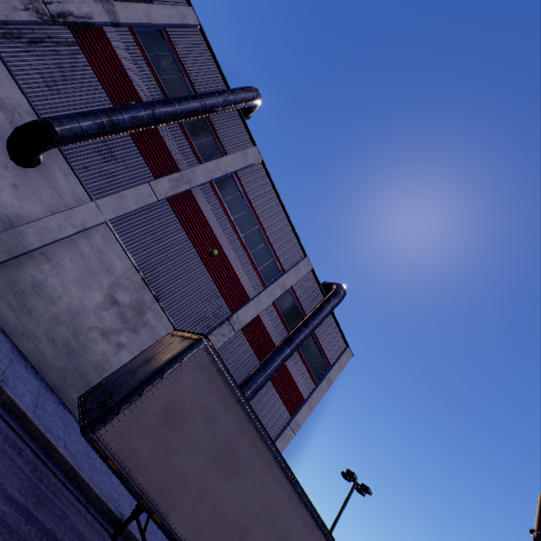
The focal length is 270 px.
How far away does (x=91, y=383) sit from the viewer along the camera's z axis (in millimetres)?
11125

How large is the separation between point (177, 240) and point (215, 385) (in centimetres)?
913

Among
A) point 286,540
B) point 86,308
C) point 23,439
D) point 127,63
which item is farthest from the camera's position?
point 127,63

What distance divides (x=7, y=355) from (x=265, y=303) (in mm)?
11412

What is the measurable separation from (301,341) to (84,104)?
51.4ft

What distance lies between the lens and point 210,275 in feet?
48.3

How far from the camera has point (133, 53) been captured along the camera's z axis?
522 inches

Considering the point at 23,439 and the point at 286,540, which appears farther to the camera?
the point at 286,540

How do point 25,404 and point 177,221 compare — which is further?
point 177,221

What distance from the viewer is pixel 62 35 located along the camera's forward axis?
37.9 feet

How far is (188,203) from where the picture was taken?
47.1 feet

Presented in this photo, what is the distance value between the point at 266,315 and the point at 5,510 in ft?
43.5

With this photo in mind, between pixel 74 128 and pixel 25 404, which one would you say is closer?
pixel 25 404

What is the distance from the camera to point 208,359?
6465mm

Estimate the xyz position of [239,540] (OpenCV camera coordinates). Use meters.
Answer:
(-0.73, 6.39, 6.40)

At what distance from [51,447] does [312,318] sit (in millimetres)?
12965

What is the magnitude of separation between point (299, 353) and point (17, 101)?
18.6 metres

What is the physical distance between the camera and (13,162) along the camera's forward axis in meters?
10.2

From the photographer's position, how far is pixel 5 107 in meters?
10.2

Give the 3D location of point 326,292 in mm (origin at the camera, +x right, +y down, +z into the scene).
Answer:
(4202, 1674, 20219)

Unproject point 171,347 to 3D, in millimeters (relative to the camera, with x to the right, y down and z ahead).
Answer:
(-2563, 1974, 6980)

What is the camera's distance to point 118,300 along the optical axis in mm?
11977

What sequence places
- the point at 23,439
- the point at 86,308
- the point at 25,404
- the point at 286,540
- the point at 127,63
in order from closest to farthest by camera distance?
the point at 23,439 < the point at 25,404 < the point at 286,540 < the point at 86,308 < the point at 127,63
